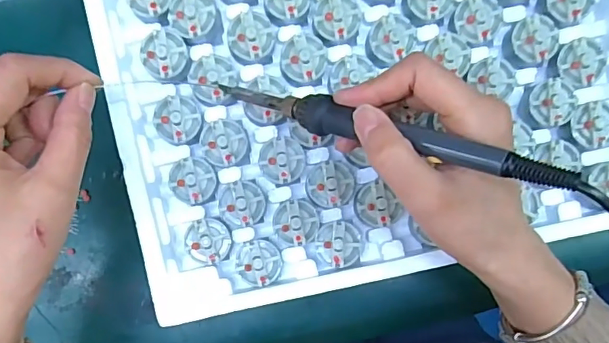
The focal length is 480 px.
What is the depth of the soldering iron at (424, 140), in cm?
26.2
